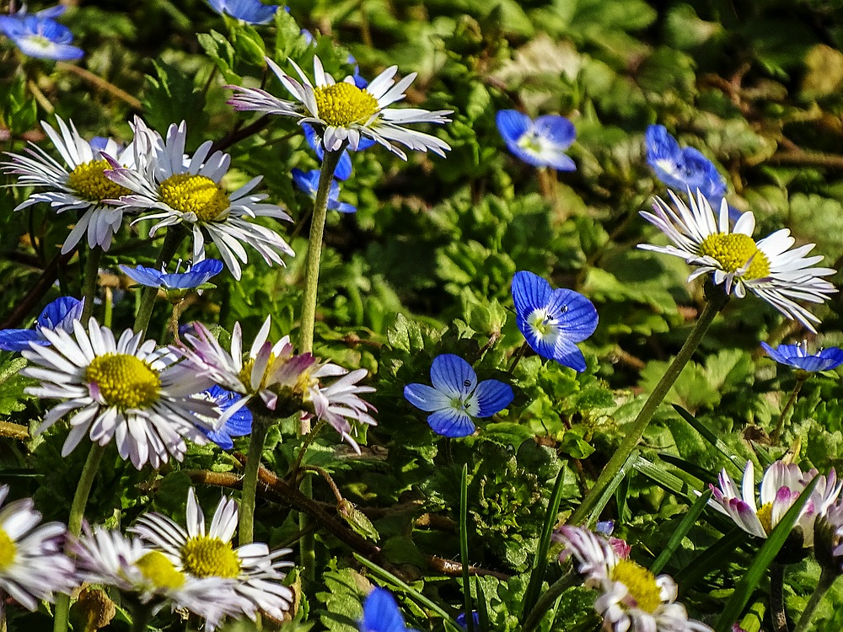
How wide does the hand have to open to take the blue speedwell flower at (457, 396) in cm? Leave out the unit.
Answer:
1.1
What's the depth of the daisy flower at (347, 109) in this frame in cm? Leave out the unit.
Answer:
14.6
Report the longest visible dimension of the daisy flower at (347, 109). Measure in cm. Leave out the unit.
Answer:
2.3
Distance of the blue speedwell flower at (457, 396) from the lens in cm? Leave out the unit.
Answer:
14.9
